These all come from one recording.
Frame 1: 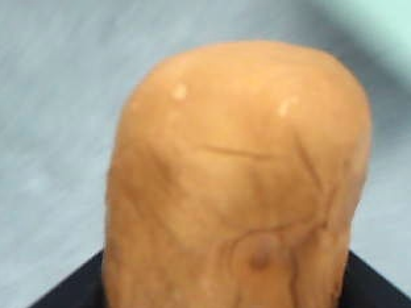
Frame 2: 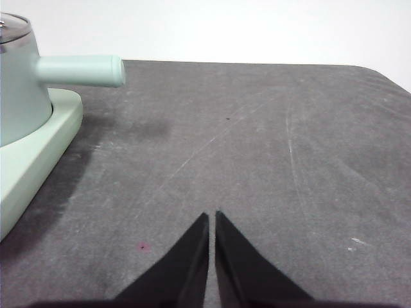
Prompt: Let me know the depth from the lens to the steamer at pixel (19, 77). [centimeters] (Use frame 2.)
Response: 26.1

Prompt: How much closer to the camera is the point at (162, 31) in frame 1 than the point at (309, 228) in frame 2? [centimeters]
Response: 3.8

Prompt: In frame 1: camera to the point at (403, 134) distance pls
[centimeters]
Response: 24.7

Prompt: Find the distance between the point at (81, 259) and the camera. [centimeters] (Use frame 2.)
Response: 23.6

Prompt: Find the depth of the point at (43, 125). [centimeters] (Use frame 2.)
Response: 30.0

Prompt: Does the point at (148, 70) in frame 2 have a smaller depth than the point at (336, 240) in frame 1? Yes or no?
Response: No.

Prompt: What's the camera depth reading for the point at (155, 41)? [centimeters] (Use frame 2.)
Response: 66.6

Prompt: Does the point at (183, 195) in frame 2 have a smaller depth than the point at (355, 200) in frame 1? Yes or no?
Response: No.

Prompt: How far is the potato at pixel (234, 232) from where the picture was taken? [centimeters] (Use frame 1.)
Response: 9.1

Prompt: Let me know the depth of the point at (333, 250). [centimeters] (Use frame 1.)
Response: 9.6

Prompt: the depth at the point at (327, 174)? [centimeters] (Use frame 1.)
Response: 9.2

